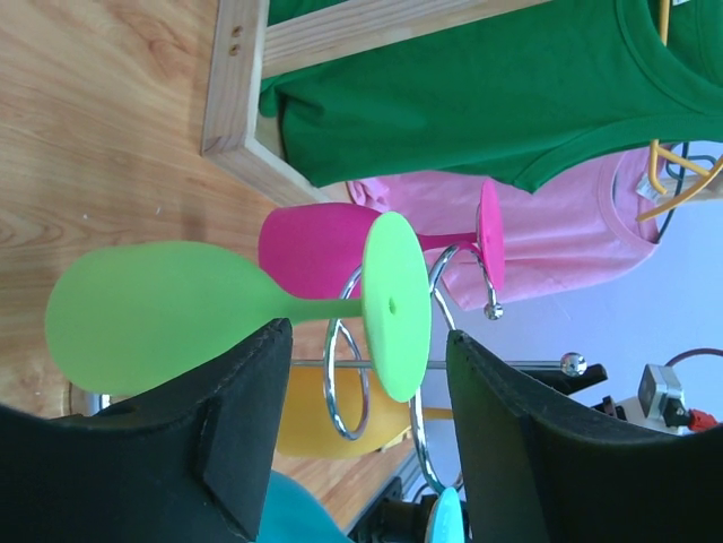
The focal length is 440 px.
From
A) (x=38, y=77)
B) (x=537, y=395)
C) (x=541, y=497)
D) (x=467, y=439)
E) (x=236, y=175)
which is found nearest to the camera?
(x=541, y=497)

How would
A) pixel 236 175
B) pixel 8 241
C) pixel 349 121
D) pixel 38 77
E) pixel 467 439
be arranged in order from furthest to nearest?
pixel 349 121
pixel 236 175
pixel 38 77
pixel 8 241
pixel 467 439

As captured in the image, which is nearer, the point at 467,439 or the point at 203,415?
the point at 203,415

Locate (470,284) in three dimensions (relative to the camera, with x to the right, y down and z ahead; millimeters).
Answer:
(182, 16, 788)

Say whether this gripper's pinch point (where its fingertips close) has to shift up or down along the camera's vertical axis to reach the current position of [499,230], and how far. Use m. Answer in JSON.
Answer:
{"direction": "up", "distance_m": 0.051}

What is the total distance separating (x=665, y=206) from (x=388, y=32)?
0.320m

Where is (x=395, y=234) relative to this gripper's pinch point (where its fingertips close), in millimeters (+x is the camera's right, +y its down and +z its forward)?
(12, -35, 28)

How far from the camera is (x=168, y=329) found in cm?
19.2

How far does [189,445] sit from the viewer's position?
0.068 metres

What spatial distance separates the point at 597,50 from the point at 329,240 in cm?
30.9

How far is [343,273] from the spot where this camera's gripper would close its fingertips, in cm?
16.4

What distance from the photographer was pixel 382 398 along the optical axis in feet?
1.135

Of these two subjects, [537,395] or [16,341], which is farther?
[16,341]

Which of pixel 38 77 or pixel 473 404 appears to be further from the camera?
pixel 38 77

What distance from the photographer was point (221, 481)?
0.083 metres

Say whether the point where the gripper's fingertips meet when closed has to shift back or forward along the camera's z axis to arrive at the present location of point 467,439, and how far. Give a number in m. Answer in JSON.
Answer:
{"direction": "back", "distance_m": 0.038}

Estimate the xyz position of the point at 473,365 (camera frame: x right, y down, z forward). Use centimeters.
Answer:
(2.5, 2.2, 10.5)

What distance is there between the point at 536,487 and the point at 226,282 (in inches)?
6.32

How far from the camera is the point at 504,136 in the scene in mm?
442

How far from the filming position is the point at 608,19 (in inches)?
15.14

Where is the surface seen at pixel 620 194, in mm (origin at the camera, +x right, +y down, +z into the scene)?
(394, -127, 683)

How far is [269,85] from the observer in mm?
469

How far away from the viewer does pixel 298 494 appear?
0.818 feet

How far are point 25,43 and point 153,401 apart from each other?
317 mm

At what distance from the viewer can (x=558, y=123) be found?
42.6 centimetres

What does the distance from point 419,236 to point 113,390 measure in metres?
0.210

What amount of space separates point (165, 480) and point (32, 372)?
27.4cm
